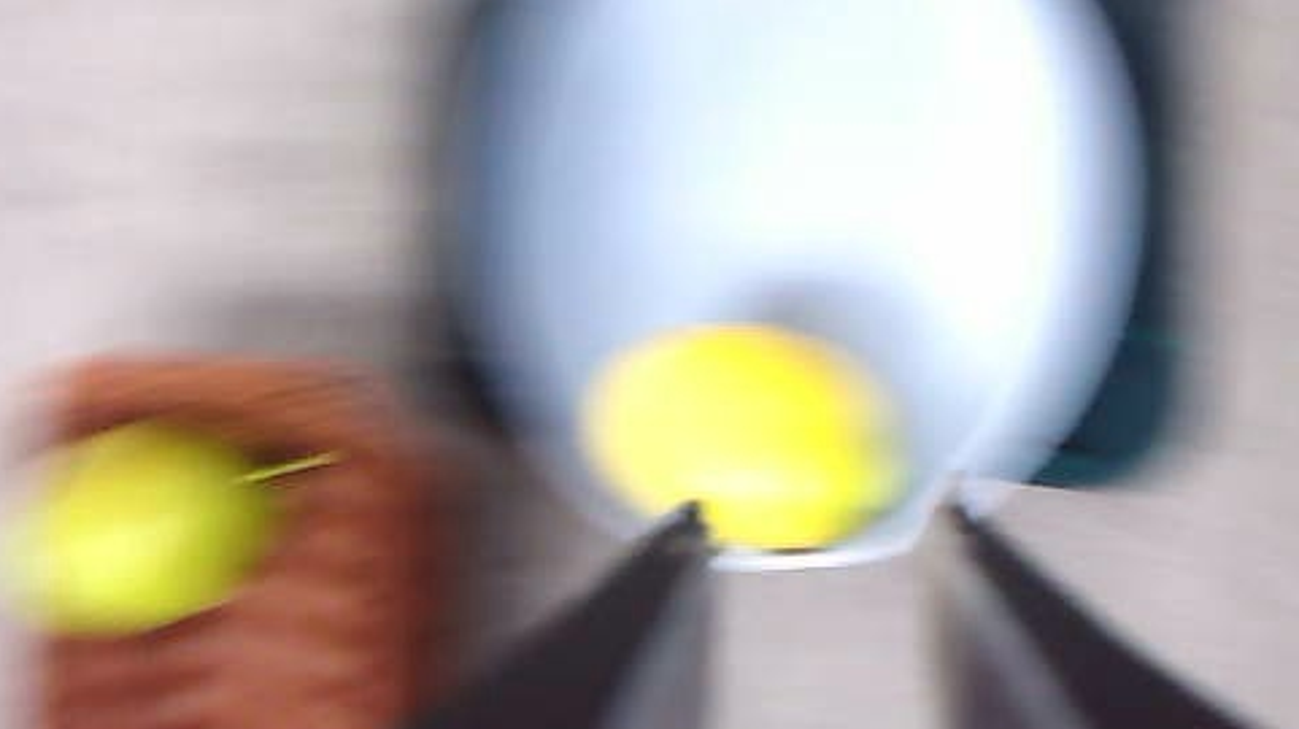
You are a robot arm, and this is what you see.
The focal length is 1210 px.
Q1. How wide is the lemon seen at (738,433) where the fingers would close on it?
A1. 5.7 centimeters

Q2. depth from camera for the lemon seen at (738,433)
A2. 29.8 centimeters

Q3. How far do you reckon the plate seen at (833,55) is from the green apple seen at (130,525)?
A3. 28.3 centimeters

Q4. Which lies at a shorter distance from the camera: the plate seen at (833,55) or the green apple seen at (130,525)?
A4. the plate

